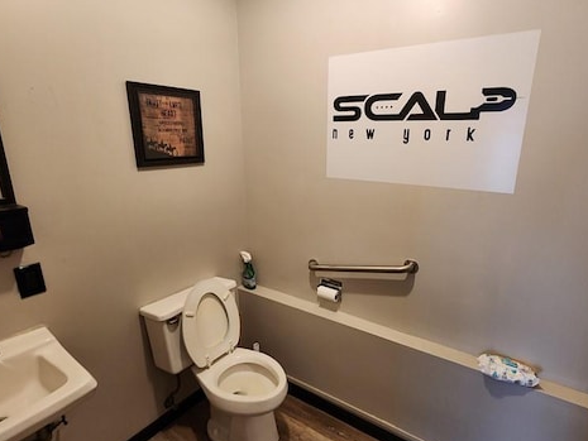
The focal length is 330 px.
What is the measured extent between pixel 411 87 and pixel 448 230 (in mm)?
649

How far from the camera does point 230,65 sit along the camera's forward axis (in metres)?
1.96

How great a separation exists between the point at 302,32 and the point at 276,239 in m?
1.14

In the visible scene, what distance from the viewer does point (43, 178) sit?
137 centimetres

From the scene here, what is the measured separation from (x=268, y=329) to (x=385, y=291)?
2.82 ft

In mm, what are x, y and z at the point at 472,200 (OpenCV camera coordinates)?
(766, -84, 1320)

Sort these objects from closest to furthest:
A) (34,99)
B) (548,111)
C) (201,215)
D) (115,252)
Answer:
(548,111) → (34,99) → (115,252) → (201,215)

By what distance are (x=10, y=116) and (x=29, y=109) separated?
0.06 meters

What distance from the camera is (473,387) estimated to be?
1.37m

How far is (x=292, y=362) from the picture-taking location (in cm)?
207

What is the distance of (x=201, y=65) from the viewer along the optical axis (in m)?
1.82

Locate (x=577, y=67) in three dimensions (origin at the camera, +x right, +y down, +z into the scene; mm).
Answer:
(979, -525, 1046)

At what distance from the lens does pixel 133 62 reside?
5.13 feet

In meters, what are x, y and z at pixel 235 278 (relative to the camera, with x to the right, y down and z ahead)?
(-0.37, 0.39, 2.21)

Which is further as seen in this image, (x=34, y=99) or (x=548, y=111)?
(x=34, y=99)

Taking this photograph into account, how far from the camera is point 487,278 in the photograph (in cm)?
133

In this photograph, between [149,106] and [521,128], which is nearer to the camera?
[521,128]

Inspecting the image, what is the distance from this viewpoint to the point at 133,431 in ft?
5.87

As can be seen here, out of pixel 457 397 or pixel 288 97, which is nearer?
pixel 457 397

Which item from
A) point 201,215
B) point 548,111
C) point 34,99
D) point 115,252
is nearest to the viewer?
point 548,111

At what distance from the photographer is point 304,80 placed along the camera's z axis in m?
1.73

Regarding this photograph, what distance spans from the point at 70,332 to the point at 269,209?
1.13 meters

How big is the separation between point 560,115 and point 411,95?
0.57 metres
